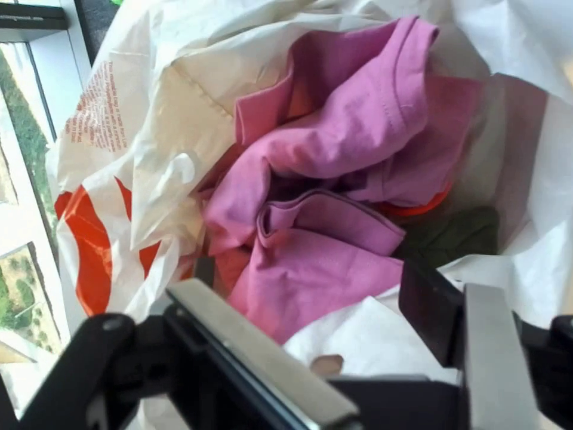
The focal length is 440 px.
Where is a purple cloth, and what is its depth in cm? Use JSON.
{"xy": [369, 145], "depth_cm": 22.4}
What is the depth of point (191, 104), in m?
0.253
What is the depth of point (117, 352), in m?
0.097
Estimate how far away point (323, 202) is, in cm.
25.4
